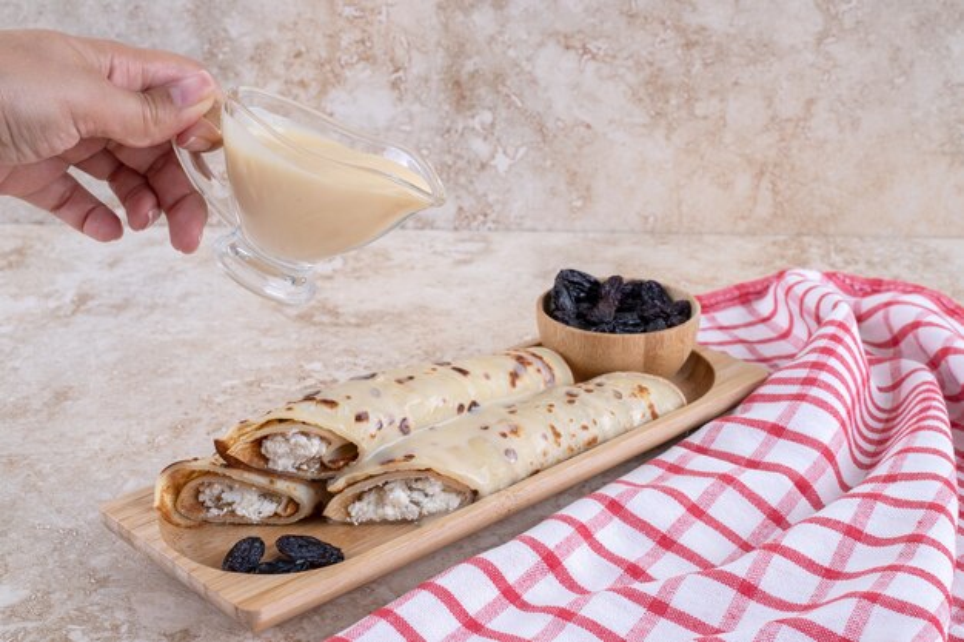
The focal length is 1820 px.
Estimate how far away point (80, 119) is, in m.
0.781
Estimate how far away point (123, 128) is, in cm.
79.2
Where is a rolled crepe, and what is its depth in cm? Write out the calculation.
Location: (495, 447)
Edges: (325, 508), (673, 385)
Size in pixels = √((673 − 325)² + (508 − 385)²) = 369 px
Physical size ≈ 16.7 cm
Distance from the camera = focal length × physical size ÷ size in pixels = 1820 × 16.7 ÷ 369 = 82.4 cm
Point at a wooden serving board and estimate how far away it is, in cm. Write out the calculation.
Location: (401, 541)
Edges: (179, 578), (766, 374)
Size in pixels = √((766 − 179)² + (578 − 374)²) = 621 px
Physical size ≈ 26.6 cm
Distance from the camera = focal length × physical size ÷ size in pixels = 1820 × 26.6 ÷ 621 = 78.0 cm
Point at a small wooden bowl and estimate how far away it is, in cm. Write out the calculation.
Location: (621, 345)
Edges: (542, 344), (695, 344)
Size in pixels = 695 − 542 = 153 px
Physical size ≈ 7.9 cm
Distance from the camera = focal length × physical size ÷ size in pixels = 1820 × 7.9 ÷ 153 = 94.0 cm
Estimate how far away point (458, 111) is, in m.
1.267
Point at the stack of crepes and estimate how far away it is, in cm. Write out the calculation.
Location: (408, 439)
Edges: (159, 494), (672, 388)
Size in pixels = √((672 − 159)² + (494 − 388)²) = 524 px
Physical size ≈ 23.6 cm
Distance from the camera = focal length × physical size ÷ size in pixels = 1820 × 23.6 ÷ 524 = 82.0 cm
